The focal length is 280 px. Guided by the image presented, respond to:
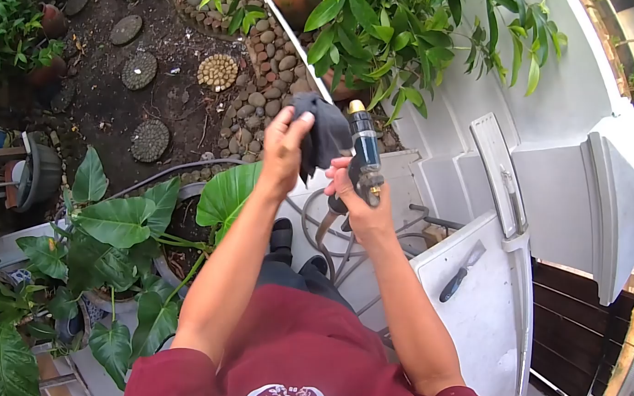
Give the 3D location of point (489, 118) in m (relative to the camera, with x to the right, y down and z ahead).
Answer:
(0.469, -0.214, 0.638)

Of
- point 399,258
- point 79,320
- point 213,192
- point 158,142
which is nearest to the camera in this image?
point 399,258

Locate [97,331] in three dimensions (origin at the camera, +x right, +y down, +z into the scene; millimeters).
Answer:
(-756, 466, 677)

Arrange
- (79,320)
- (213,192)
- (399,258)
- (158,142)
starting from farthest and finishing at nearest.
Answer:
1. (158,142)
2. (79,320)
3. (213,192)
4. (399,258)

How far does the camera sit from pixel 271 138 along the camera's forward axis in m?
0.373

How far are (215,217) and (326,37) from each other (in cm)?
48.1

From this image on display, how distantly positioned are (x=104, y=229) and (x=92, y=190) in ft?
1.093

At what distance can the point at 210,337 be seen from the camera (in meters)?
0.318

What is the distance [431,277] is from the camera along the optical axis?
0.645 metres

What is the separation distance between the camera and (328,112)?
0.389 metres

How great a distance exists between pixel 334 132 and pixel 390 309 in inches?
10.33

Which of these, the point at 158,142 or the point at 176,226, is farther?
the point at 158,142

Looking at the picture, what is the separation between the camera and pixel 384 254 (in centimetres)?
34.8

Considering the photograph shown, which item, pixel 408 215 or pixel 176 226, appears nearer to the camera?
pixel 176 226

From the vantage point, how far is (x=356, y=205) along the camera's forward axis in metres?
0.340

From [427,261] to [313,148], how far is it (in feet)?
1.418

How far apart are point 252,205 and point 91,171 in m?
0.894

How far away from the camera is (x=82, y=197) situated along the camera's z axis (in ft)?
2.466

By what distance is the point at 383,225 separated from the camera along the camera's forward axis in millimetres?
349

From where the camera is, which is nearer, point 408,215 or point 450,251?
point 450,251

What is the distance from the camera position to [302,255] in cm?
129.0

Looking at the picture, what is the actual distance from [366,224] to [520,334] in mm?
871

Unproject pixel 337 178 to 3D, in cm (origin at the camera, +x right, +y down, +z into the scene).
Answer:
(2.5, -2.4, 34.2)
